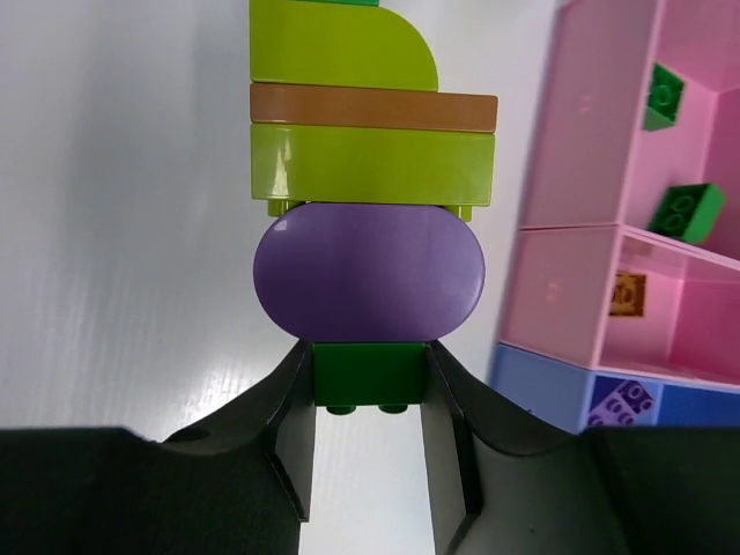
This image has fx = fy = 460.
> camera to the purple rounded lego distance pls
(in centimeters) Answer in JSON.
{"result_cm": 12.0}
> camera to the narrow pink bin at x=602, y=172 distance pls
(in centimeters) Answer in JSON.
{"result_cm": 23.7}
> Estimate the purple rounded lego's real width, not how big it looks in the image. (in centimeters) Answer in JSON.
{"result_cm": 3.7}
